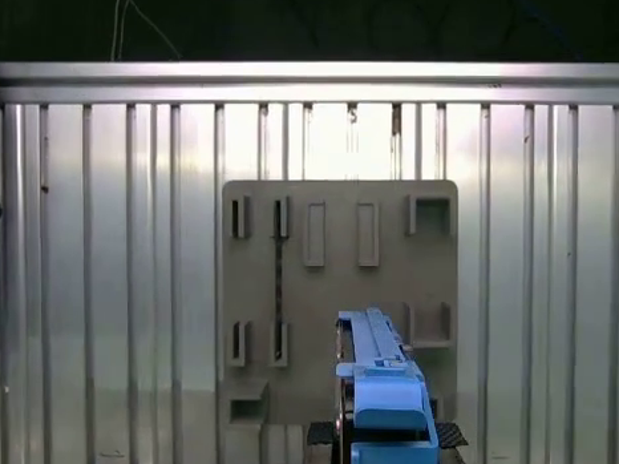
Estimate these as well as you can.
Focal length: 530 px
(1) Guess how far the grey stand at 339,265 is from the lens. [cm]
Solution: The camera is 46.5 centimeters from the grey stand at 339,265.
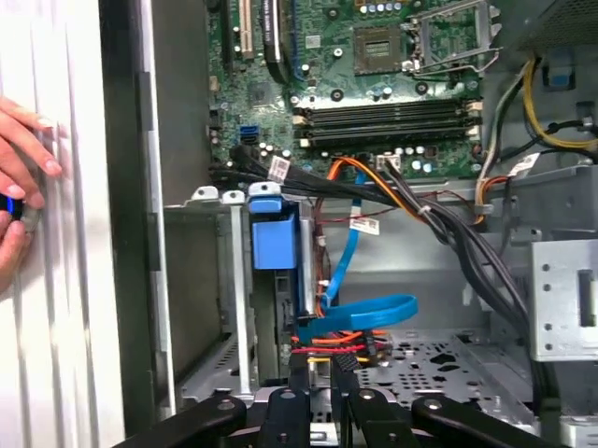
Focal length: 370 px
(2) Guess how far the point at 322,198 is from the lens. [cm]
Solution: The camera is 29.4 centimeters from the point at 322,198.
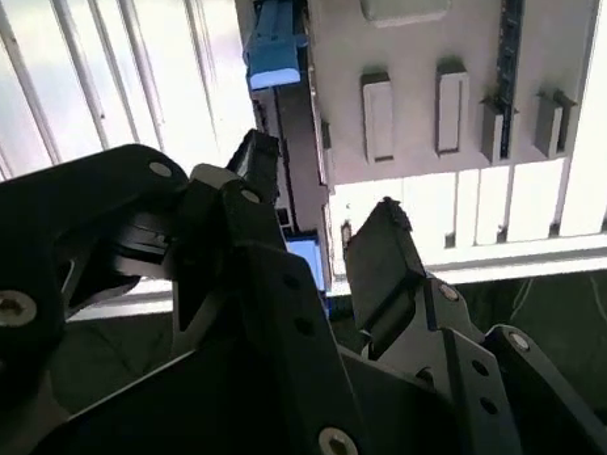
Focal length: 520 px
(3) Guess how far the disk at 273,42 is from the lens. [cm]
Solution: The camera is 18.3 centimeters from the disk at 273,42.
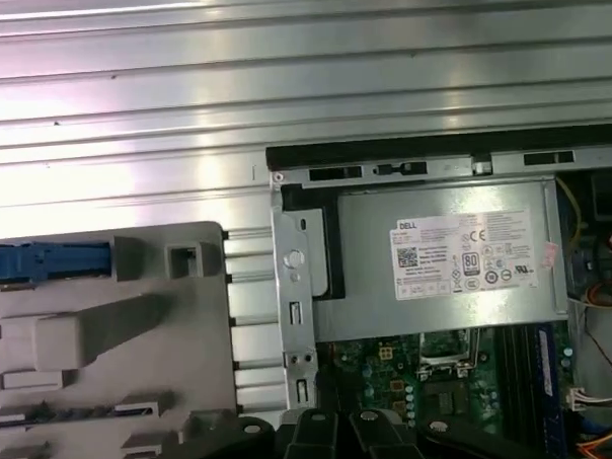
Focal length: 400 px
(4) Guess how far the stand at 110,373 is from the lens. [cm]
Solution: The camera is 35.5 centimeters from the stand at 110,373.
